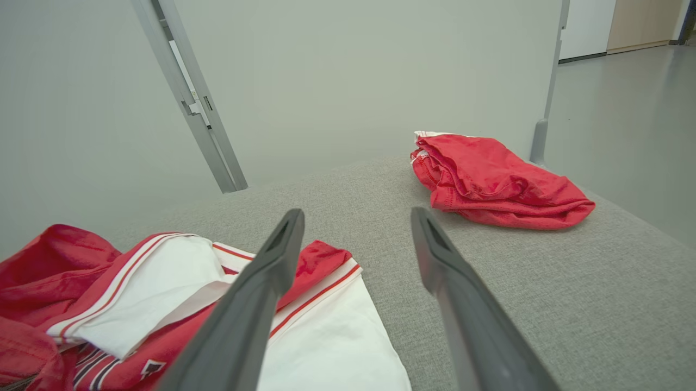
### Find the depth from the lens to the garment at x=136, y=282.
roughly 0.238m

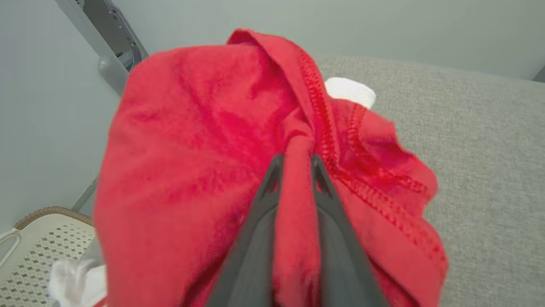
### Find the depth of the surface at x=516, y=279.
roughly 0.109m

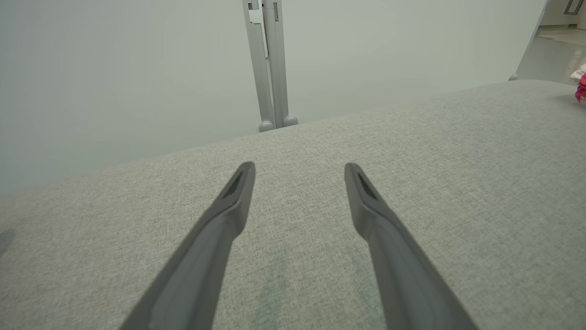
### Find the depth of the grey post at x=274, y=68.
roughly 0.530m

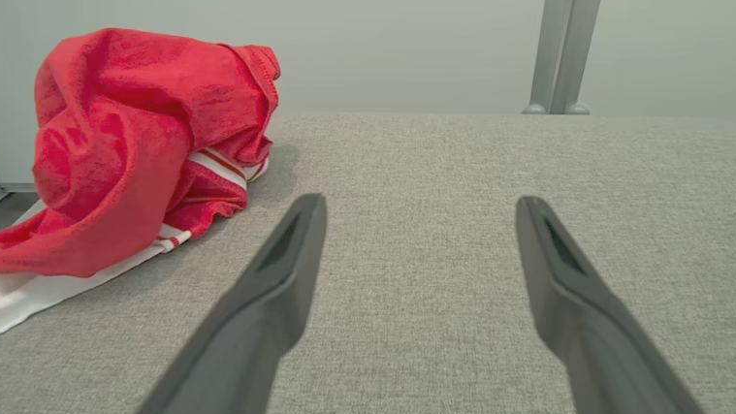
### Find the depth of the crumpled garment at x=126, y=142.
roughly 0.248m

